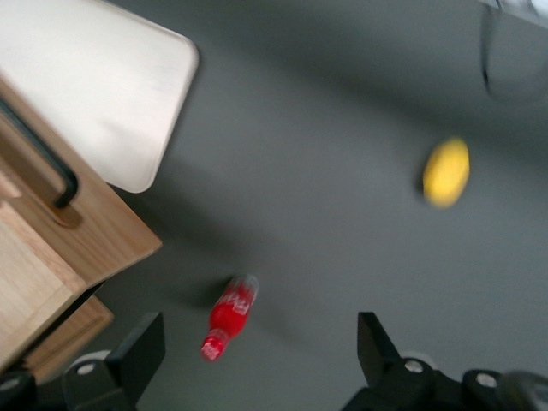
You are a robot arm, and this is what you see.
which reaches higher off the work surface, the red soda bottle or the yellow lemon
The one that's taller is the red soda bottle.
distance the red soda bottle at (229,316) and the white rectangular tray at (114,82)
The distance from the red soda bottle at (229,316) to the white rectangular tray at (114,82) is 41.7 cm.
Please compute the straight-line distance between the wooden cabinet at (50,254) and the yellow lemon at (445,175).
Between the wooden cabinet at (50,254) and the yellow lemon at (445,175), the distance is 48.8 cm.
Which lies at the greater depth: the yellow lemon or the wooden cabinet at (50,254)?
Comparing how far the yellow lemon and the wooden cabinet at (50,254) are from the camera, the farther is the yellow lemon.
